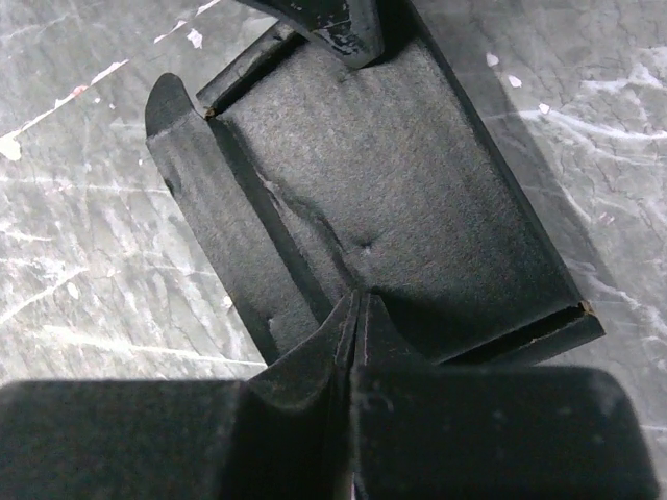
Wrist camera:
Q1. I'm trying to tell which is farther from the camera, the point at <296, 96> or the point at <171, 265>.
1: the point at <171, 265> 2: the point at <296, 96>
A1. 1

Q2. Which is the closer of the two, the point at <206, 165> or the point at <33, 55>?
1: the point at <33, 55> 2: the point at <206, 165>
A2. 2

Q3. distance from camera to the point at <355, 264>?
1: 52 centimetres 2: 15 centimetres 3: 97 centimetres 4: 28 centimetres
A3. 2

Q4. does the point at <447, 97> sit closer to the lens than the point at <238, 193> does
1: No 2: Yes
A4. 2

